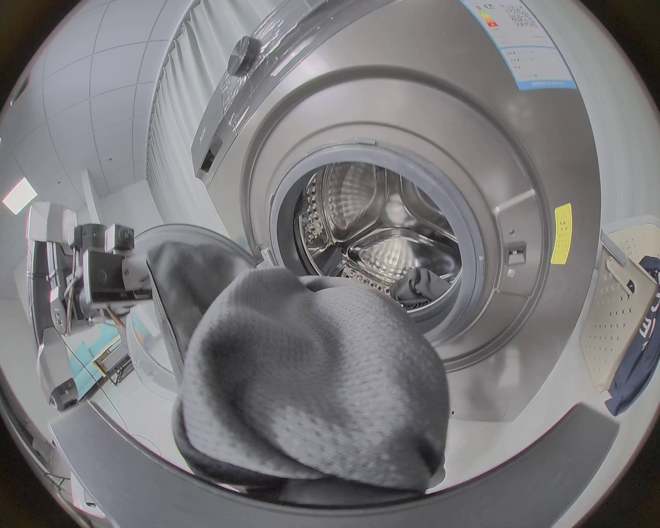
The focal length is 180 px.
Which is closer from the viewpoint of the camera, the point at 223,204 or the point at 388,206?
the point at 223,204

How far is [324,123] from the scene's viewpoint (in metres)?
0.164

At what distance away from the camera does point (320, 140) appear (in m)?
0.178

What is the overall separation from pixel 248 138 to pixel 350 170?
0.323 metres

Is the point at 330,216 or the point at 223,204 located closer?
the point at 223,204

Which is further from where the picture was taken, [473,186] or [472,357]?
[472,357]

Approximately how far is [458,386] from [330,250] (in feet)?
1.639

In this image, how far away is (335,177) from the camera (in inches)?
19.39

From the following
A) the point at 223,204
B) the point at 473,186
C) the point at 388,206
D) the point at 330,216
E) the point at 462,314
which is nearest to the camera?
the point at 473,186

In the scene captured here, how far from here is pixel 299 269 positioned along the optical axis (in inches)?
14.38

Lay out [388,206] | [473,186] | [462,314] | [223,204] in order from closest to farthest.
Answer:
[473,186], [462,314], [223,204], [388,206]

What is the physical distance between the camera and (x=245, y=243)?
373 millimetres

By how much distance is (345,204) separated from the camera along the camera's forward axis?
536mm

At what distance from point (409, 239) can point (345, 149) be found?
0.374 m

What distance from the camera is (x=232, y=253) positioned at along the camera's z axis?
320 mm

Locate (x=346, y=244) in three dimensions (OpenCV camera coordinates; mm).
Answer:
(53, -67, 605)

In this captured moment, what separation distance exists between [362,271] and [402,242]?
0.170 metres

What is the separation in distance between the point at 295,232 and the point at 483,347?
37.5cm

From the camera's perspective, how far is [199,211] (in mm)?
1532

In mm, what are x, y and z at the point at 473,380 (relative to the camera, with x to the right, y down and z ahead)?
(243, 199, 218)

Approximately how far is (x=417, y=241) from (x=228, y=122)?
1.638 feet

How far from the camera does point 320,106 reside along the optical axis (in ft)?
0.504

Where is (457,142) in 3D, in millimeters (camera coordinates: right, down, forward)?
(107, -102, 112)
